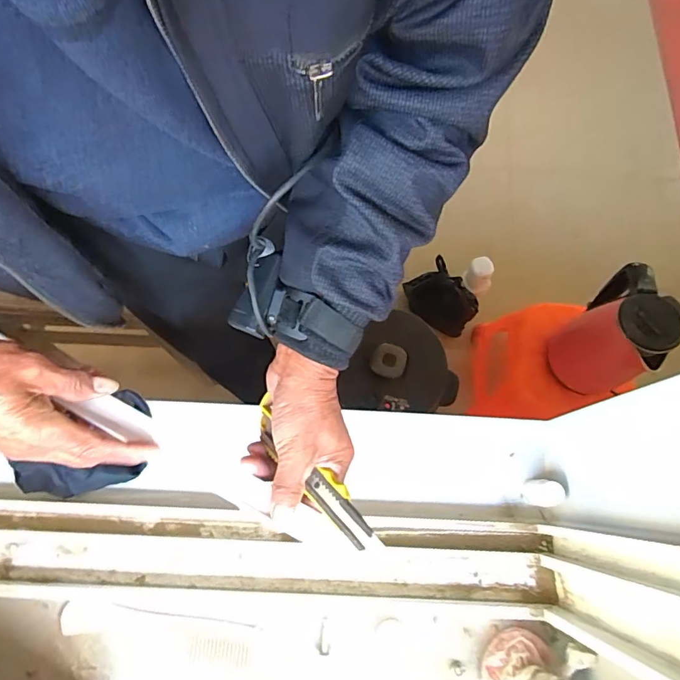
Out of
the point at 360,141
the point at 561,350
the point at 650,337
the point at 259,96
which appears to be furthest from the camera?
the point at 561,350

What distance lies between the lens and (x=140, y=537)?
497 millimetres

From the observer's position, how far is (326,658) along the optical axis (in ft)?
1.562

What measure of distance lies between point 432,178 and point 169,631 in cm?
49.5

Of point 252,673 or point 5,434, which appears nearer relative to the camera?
point 5,434

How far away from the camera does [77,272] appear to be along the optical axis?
0.363 m

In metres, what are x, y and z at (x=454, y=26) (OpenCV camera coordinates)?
(0.060, -0.164, 0.252)

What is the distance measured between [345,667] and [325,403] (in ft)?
0.987

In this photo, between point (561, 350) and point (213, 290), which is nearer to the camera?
point (213, 290)

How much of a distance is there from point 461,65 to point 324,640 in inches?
20.15

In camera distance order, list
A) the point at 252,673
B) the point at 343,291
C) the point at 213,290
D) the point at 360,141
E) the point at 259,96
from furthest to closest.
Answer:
the point at 213,290, the point at 252,673, the point at 343,291, the point at 360,141, the point at 259,96

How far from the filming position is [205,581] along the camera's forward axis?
49.0cm

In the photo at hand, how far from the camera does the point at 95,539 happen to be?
49.7 cm

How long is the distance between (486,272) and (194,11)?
110.6 cm

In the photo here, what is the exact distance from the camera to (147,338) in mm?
1092

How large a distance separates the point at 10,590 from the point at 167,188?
1.376ft

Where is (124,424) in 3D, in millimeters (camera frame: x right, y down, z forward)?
(-180, 71, 400)

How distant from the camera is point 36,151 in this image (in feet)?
0.904

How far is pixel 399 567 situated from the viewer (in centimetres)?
49.1

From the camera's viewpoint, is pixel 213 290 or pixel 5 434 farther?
pixel 213 290

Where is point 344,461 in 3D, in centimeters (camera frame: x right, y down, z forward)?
(0.4, 10.0, 39.0)

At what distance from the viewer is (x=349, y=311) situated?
0.348 metres

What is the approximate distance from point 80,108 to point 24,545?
1.480 feet
